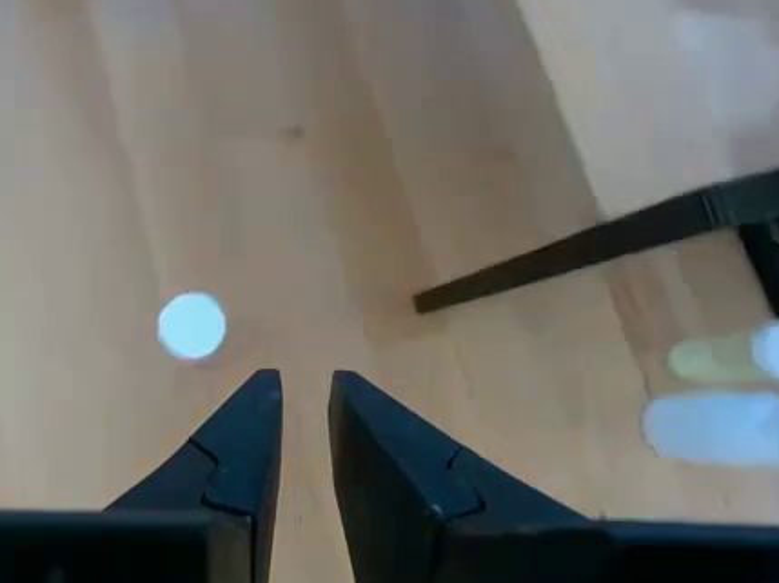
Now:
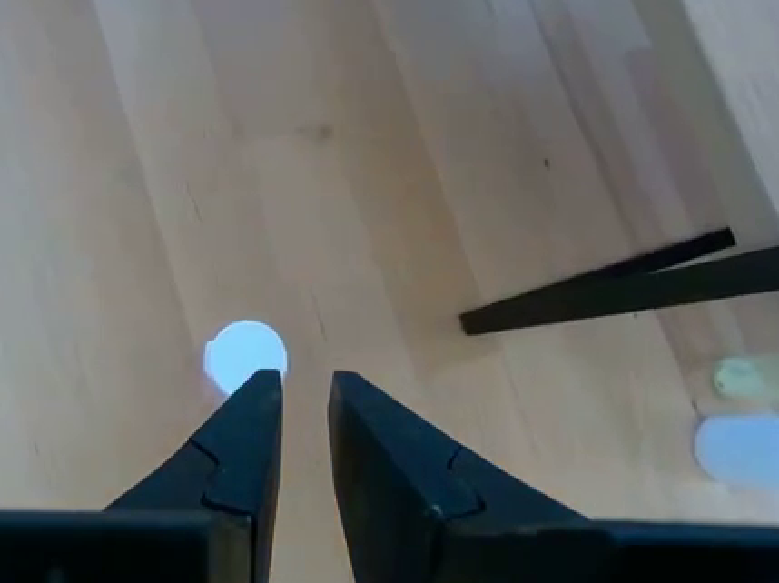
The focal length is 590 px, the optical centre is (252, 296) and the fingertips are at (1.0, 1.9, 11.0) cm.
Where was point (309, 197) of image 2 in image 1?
[278, 191]
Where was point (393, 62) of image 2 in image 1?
[360, 67]
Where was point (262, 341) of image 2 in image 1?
[209, 314]
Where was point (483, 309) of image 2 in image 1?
[437, 289]
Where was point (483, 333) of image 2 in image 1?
[434, 311]
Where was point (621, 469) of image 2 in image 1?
[566, 438]
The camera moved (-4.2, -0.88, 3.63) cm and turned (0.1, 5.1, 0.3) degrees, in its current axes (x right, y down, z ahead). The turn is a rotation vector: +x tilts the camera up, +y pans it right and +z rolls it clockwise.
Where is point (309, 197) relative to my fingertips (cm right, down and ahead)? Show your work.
Same point in image 1: (278, 191)
Lens distortion: small
Without the rotation = (278, 191) rotated by (-0.1, -5.1, -0.3) degrees = (225, 192)
Disparity in x = 225 − 309 = -84 px
Pixels from centre = 225 − 252 = -27 px
Depth = (focal length × move right − pixels from centre × move ahead) ÷ disparity = (590 × (-4.2) − (-27) × 3.63) ÷ (-84) = (-2478 − (-98.01)) ÷ (-84) = -2379.99 ÷ (-84) = 28.3 cm
Right of the camera = (x − centre x) × depth ÷ focal length = (309 − 252) × 28.3 ÷ 590 = 2.7 cm
Down from the camera = (y − centre y) × depth ÷ focal length = (197 − 296) × 28.3 ÷ 590 = -4.7 cm
From the fingertips = (right, down, depth) − fingertips = (2.7, -4.7, 28.3) − (1.0, 1.9, 11.0) = (1.7, -6.6, 17.3) cm
Between the fingers? no
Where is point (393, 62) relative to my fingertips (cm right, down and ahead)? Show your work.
Same point in image 1: (360, 67)
Lens distortion: small
Without the rotation = (360, 67) rotated by (-0.1, -5.1, -0.3) degrees = (305, 71)
Disparity in x = 305 − 393 = -88 px
Pixels from centre = 305 − 252 = 53 px
Depth = (focal length × move right − pixels from centre × move ahead) ÷ disparity = (590 × (-4.2) − 53 × 3.63) ÷ (-88) = (-2478 − 192.39) ÷ (-88) = -2670.39 ÷ (-88) = 30.3 cm
Right of the camera = (x − centre x) × depth ÷ focal length = (393 − 252) × 30.3 ÷ 590 = 7.2 cm
Down from the camera = (y − centre y) × depth ÷ focal length = (62 − 296) × 30.3 ÷ 590 = -12.0 cm
From the fingertips = (right, down, depth) − fingertips = (7.2, -12.0, 30.3) − (1.0, 1.9, 11.0) = (6.2, -13.9, 19.3) cm
Between the fingers? no
